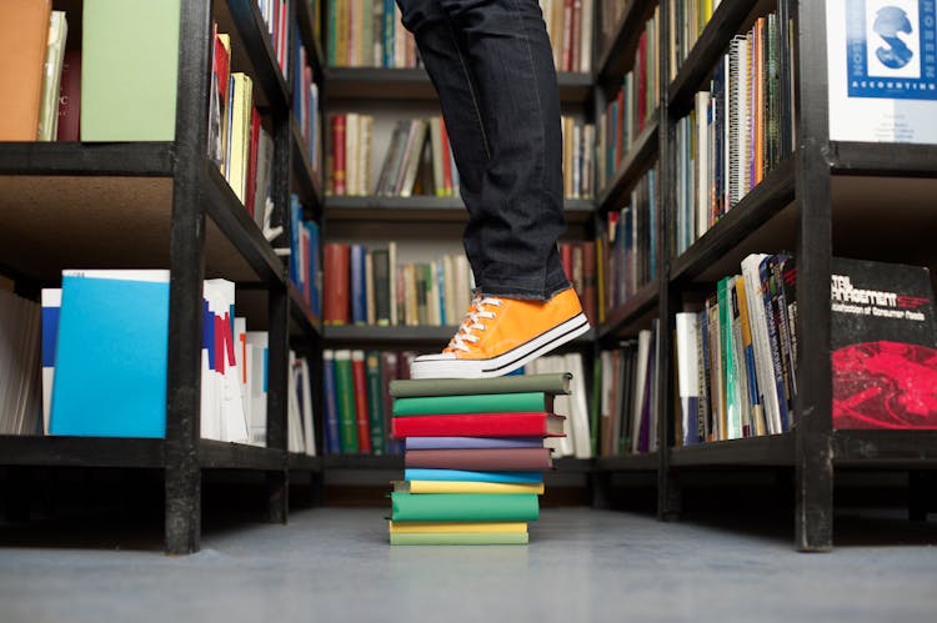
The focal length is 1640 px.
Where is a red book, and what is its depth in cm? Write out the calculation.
Position in the image: (480, 425)
Endpoints: (391, 426), (562, 425)
Apparent size = sqrt((562 - 391)^2 + (426 - 425)^2) = 171 px
Actual size: about 26.7 cm
Distance from the camera = focal length * actual size / apparent size = 1640 * 26.7 / 171 = 256.1 cm
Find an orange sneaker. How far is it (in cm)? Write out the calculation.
Position in the image: (504, 336)
Endpoints: (410, 372), (581, 307)
Apparent size = sqrt((581 - 410)^2 + (372 - 307)^2) = 183 px
Actual size: about 29.6 cm
Distance from the camera = focal length * actual size / apparent size = 1640 * 29.6 / 183 = 265.3 cm
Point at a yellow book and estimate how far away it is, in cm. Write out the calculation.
Position in the image: (466, 487)
Endpoints: (394, 486), (542, 488)
Apparent size = sqrt((542 - 394)^2 + (488 - 486)^2) = 148 px
Actual size: about 23.1 cm
Distance from the camera = focal length * actual size / apparent size = 1640 * 23.1 / 148 = 256.0 cm
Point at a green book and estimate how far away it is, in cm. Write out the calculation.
Position in the image: (481, 385)
Endpoints: (390, 388), (571, 380)
Apparent size = sqrt((571 - 390)^2 + (388 - 380)^2) = 181 px
Actual size: about 28.2 cm
Distance from the camera = focal length * actual size / apparent size = 1640 * 28.2 / 181 = 255.5 cm
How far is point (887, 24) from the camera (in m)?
2.499
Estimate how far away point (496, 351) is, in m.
2.632
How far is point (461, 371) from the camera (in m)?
2.619
